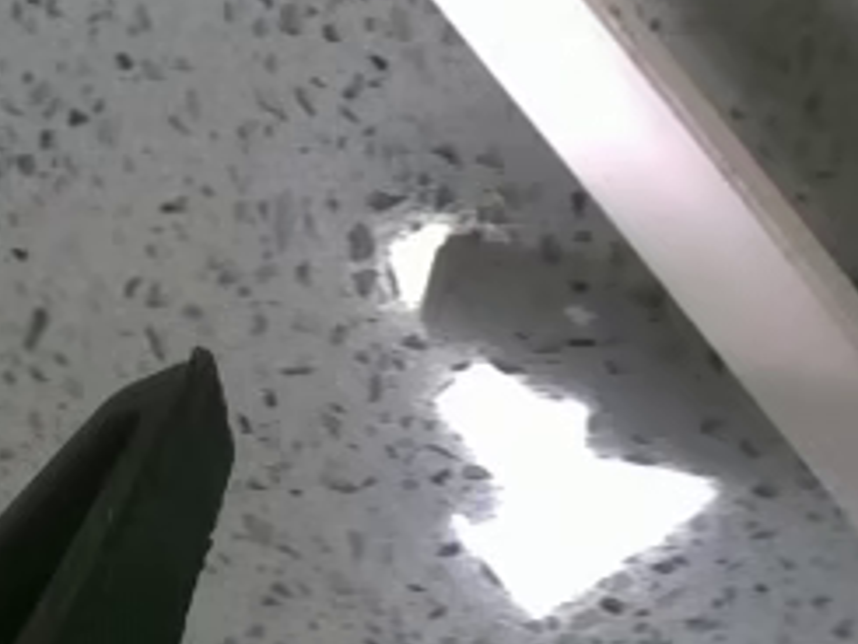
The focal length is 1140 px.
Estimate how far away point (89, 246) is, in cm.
16.4
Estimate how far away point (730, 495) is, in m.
0.151
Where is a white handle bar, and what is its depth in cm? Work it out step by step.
Location: (772, 344)
Opposite edges: (733, 372), (848, 281)
Span in the image = sqrt((848 - 733)**2 + (372 - 281)**2) = 147 px
Actual span ~ 1.4 cm
Depth = focal length * actual span / span in the image = 1140 * 1.4 / 147 = 10.9 cm
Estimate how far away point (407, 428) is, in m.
0.161
